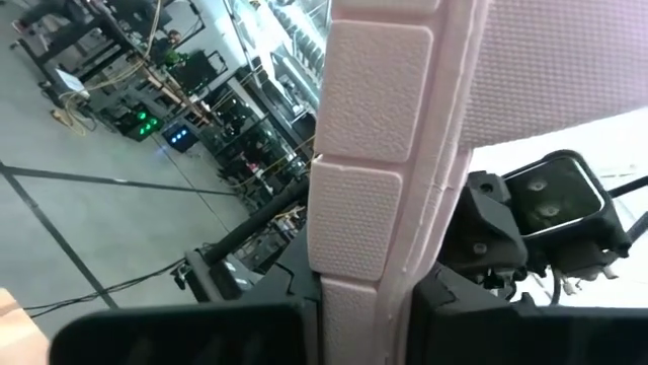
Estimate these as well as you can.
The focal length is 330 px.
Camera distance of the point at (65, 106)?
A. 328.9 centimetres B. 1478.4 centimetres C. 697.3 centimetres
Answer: A
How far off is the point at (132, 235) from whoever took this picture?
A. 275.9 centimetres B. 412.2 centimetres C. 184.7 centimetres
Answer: A
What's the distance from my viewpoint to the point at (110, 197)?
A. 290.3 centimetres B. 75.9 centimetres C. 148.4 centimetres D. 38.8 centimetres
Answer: A
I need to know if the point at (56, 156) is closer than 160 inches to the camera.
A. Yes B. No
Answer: A
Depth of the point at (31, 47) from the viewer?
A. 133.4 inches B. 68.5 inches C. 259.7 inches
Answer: A
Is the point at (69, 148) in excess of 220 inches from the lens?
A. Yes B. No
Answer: B
